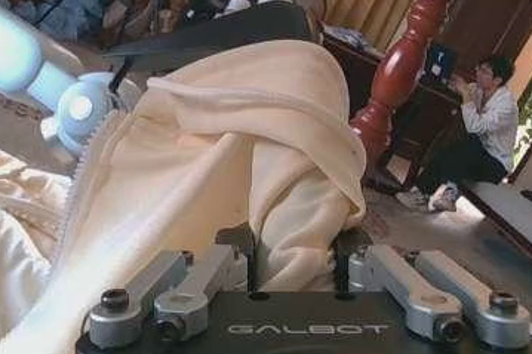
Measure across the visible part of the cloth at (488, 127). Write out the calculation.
Real size ≈ 35.5 cm
Edges: (466, 126), (516, 129)
Apparent size = √((516 − 466)² + (129 − 126)²) = 50 px
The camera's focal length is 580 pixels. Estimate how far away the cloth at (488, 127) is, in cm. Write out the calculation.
Distance from the camera = focal length × real size ÷ apparent size = 580 × 35.5 ÷ 50 = 411.8 cm
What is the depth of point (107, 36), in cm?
383.1
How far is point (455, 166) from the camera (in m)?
4.00
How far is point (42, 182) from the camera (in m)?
0.80
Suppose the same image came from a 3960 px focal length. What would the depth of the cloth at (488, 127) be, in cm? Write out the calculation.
Distance from the camera = focal length × real size ÷ apparent size = 3960 × 35.5 ÷ 50 = 2811.6 cm
